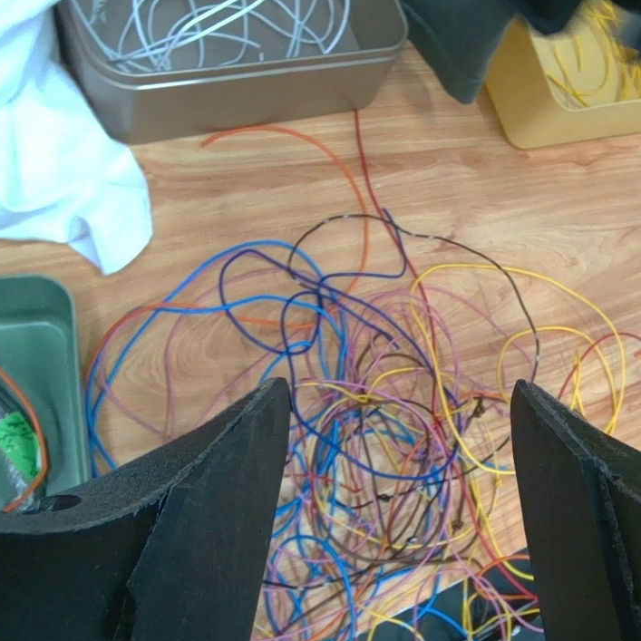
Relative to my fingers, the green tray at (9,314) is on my left.
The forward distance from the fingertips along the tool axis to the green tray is 0.096 meters.
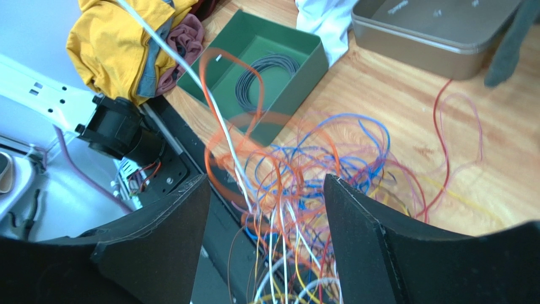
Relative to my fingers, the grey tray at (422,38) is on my right.
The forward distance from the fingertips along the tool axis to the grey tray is 0.242 meters.
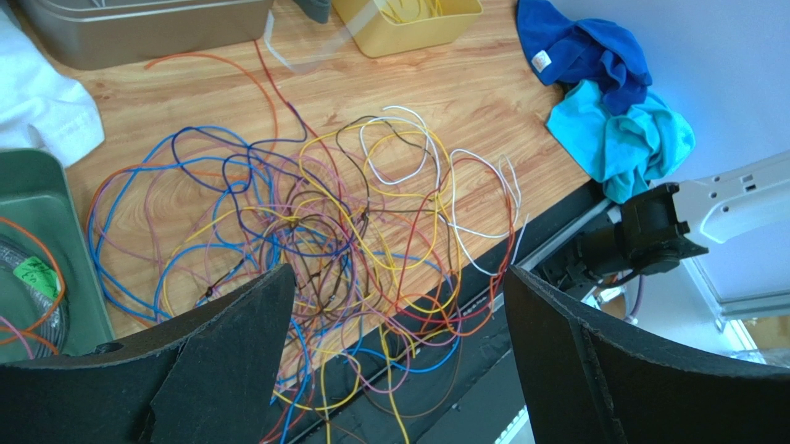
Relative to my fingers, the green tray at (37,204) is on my left.
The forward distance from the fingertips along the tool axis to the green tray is 0.099 meters.
